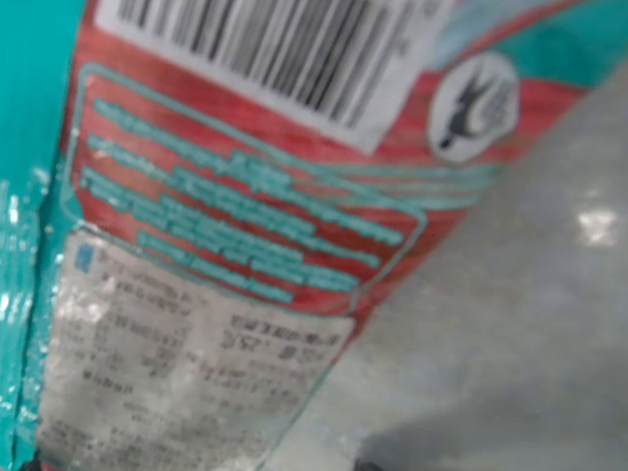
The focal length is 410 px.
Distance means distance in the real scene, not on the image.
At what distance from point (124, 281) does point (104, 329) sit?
10mm

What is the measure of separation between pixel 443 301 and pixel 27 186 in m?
0.073

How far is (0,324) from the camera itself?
0.063m

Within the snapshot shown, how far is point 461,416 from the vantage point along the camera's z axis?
92 millimetres

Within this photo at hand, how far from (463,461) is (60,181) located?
0.095 meters

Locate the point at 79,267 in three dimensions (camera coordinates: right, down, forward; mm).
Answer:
(-37, 5, 58)

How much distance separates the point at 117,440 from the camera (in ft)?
0.239

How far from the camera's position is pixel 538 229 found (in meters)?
0.073

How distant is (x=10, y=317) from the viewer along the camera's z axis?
0.202ft

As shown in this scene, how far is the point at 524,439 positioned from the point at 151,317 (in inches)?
2.96

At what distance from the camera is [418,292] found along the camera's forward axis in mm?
82

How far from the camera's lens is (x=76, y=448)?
7.5cm

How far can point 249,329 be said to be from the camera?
64 millimetres

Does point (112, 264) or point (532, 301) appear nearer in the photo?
point (112, 264)

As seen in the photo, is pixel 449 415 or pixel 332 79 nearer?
pixel 332 79

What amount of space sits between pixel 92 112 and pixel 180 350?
0.123ft

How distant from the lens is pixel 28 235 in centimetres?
5.5

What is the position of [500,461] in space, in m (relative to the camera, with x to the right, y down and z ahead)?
(0.036, 0.043, 0.094)

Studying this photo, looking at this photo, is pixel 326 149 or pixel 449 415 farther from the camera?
pixel 449 415

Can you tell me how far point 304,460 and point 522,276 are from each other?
6.7 cm

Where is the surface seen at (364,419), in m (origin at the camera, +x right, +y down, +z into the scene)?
(0.010, 0.040, 0.098)
